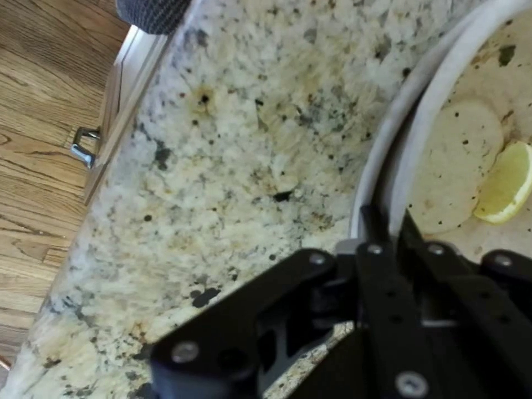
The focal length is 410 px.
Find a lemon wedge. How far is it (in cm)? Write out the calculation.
Location: (511, 178)
Edge pixels: (488, 222), (529, 145)
Size in the image = √((529 - 488)² + (222 - 145)²) = 87 px
Actual size ≈ 5.4 cm
Distance from the camera = focal length × actual size / size in the image = 410 × 5.4 / 87 = 25.4 cm
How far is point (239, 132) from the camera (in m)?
0.203
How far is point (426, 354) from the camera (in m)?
0.075
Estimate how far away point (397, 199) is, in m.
0.151
